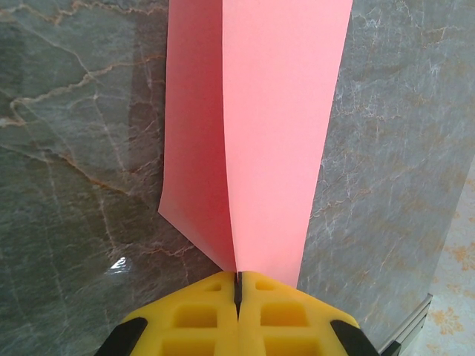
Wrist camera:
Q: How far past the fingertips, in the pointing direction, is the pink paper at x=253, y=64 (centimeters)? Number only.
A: 4.1
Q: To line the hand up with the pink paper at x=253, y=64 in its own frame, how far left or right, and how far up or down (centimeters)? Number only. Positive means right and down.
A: (0.5, -6.3)
